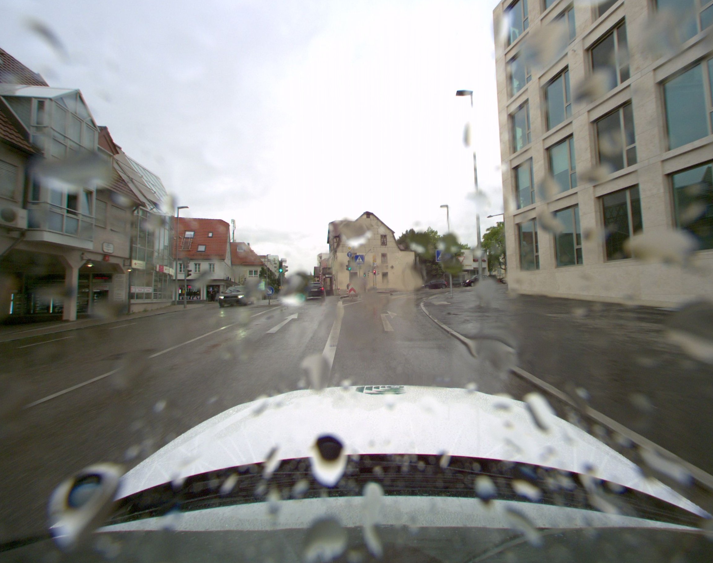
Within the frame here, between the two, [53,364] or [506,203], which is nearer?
[53,364]

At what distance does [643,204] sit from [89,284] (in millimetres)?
26906

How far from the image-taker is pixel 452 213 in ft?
61.6

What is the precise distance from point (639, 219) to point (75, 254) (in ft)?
81.1

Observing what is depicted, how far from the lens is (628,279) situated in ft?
40.0

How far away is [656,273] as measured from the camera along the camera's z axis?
11.2m

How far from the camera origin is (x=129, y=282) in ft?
56.8

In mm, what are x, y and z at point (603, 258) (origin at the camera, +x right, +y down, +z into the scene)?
(11845, -1109, 13416)

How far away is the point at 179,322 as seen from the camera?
1224 cm

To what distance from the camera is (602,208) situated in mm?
13481

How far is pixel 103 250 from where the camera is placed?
1550 cm

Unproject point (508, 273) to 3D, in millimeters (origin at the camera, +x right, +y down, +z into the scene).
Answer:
(10362, -538, 19491)

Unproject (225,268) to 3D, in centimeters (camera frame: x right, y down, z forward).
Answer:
(-1876, -196, 4461)

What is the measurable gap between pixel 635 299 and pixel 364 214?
129ft

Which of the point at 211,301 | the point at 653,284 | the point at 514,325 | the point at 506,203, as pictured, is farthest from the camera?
the point at 211,301

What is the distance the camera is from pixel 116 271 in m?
17.2

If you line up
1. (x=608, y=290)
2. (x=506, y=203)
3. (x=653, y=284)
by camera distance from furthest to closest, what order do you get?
1. (x=506, y=203)
2. (x=608, y=290)
3. (x=653, y=284)

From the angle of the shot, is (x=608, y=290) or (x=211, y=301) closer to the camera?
(x=608, y=290)

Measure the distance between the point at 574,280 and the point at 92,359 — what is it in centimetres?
1865

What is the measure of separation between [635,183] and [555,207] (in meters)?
4.03

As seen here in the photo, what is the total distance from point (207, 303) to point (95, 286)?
21.9 m

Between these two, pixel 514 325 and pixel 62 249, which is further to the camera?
pixel 62 249

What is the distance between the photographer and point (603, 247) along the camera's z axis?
13432 millimetres
